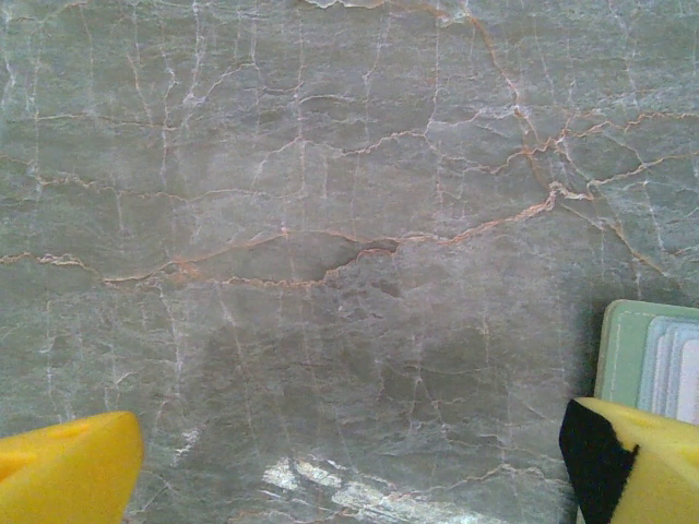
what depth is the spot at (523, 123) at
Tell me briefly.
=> Depth: 14.0 centimeters.
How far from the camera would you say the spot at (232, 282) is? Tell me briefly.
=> About 14.1 centimeters from the camera.
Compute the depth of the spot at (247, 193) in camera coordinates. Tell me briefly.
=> About 14.2 centimeters from the camera.
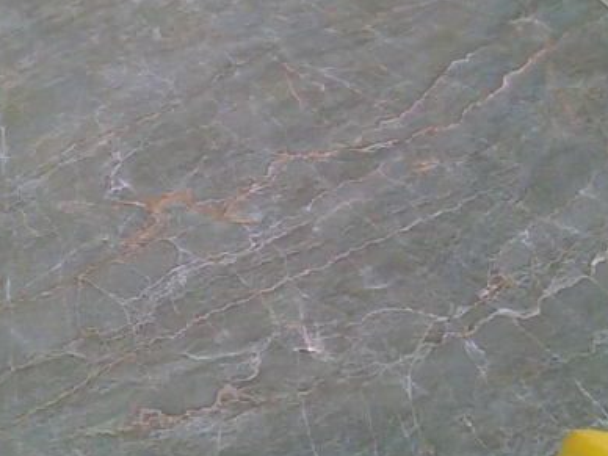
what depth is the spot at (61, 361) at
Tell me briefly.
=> Depth: 18.2 centimeters.
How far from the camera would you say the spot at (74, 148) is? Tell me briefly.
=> About 24.8 centimeters from the camera.
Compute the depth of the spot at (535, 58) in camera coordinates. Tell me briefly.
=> About 26.6 centimeters from the camera.
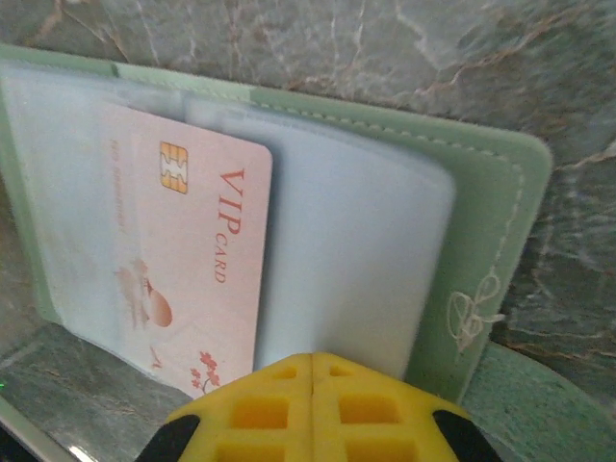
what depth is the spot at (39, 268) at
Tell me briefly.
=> Depth: 14.7 centimeters.
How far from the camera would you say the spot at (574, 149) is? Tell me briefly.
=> About 6.1 centimeters from the camera.
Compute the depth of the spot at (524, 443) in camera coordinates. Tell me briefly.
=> About 8.1 centimeters from the camera.
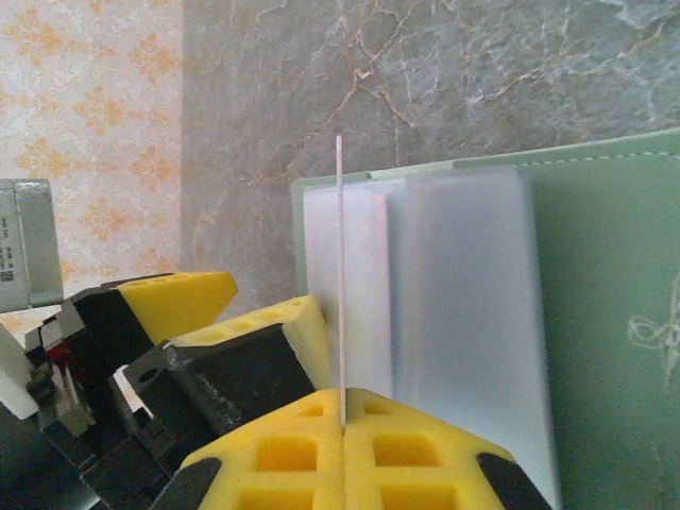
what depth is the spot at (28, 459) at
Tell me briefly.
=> Depth: 13.6 centimeters.
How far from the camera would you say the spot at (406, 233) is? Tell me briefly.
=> About 11.8 centimeters from the camera.
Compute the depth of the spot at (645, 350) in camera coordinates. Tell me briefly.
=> About 7.9 centimeters from the camera.
